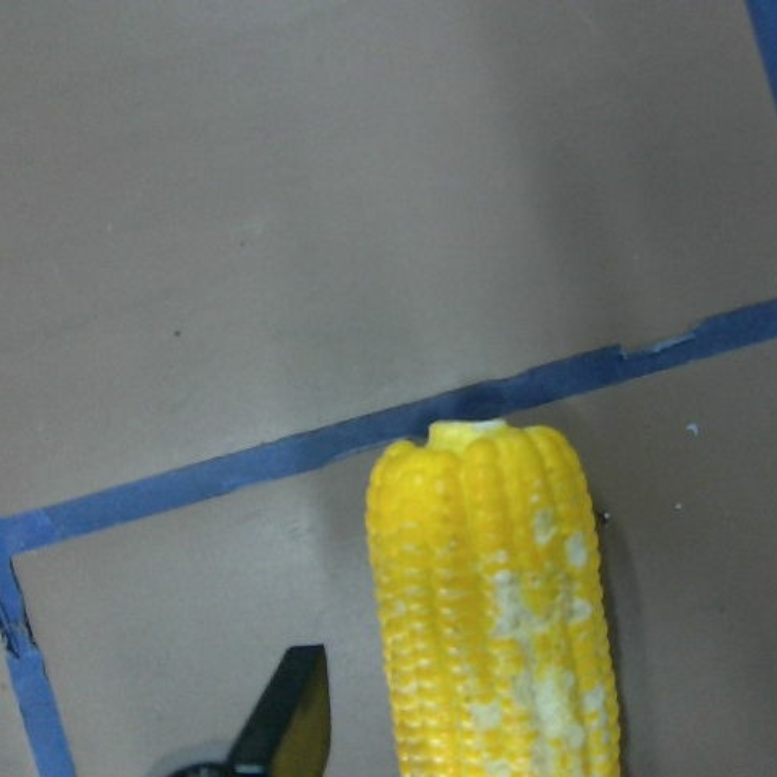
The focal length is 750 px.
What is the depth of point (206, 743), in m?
0.198
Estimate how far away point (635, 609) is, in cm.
19.5
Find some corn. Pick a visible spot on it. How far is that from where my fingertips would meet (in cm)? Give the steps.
Where the fingertips would meet: pixel (551, 660), depth ≈ 16.0 cm
Corn: pixel (479, 517), depth ≈ 15.1 cm
Ahead = object depth − fingertip depth = 15.1 − 16.0 = -0.9 cm
Right of the fingertips ≈ -1.5 cm
Down from the fingertips ≈ -3.2 cm
Distance = √(ahead² + right² + down²) = √((-0.9)² + (-1.5)² + (-3.2)²) = 3.6 cm
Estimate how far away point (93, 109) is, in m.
0.194
